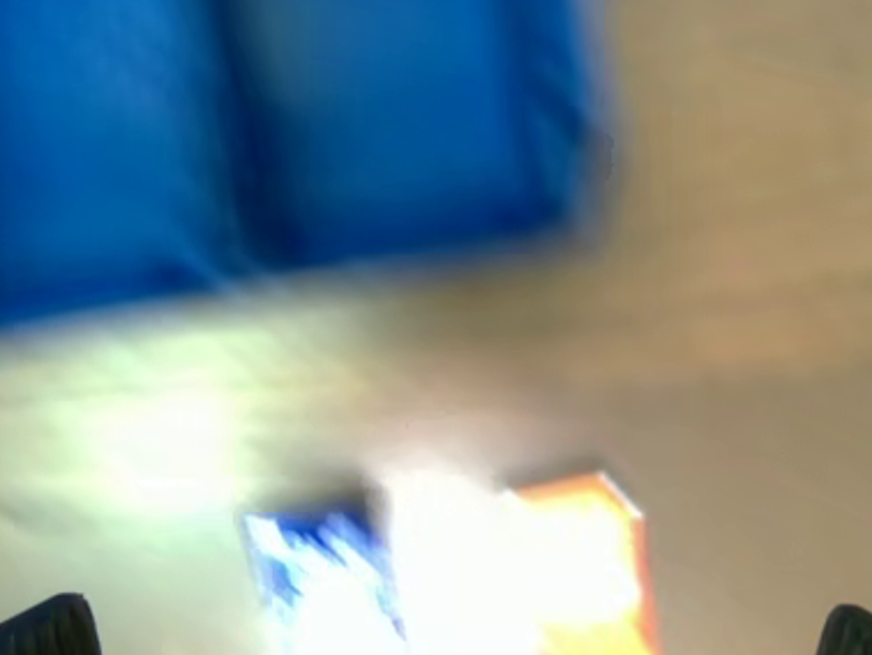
Question: To make the orange candy at [594, 582] bump the blue candy at [331, 630] by a sideways shove, should the shove go leftward or rightward, as the camera sees it?
Answer: Leftward

Question: To move the orange candy at [594, 582] off the picture by the shortest route, should it be slid left or right?
Answer: Right

